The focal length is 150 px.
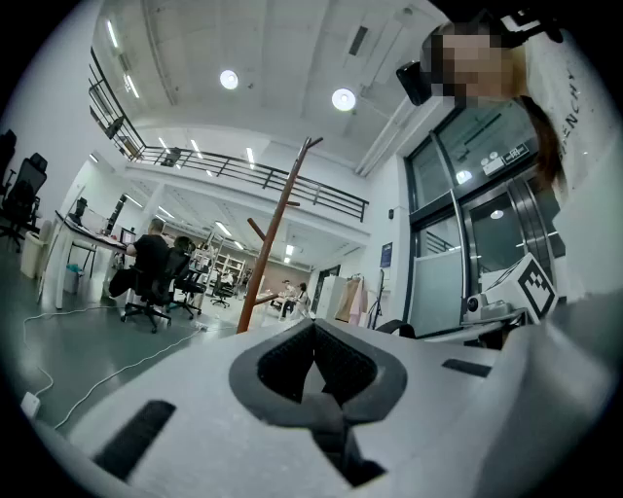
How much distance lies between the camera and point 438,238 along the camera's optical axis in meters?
2.122

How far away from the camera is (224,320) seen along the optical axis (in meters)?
2.649

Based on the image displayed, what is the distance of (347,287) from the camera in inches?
99.27

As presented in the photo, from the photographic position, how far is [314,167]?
3.807 meters

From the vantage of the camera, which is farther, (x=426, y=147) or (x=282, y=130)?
(x=282, y=130)

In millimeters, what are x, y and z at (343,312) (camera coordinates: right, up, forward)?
(512, -1090, 2343)

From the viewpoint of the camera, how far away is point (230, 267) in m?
5.074

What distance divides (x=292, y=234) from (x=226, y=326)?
2831 millimetres

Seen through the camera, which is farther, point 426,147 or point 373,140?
point 373,140

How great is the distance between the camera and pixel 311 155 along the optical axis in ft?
12.879

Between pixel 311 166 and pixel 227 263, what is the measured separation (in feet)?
14.529

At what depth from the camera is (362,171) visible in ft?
13.264

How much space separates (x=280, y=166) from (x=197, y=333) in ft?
13.187

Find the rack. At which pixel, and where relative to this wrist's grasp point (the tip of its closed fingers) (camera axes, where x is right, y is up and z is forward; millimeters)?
[268,242], offset (-166, 74, 396)

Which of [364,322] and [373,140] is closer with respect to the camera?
[364,322]

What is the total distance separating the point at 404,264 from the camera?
7.570 ft

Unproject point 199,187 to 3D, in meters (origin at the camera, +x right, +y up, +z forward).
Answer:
(-2.759, 1.491, 2.895)

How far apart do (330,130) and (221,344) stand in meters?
4.561
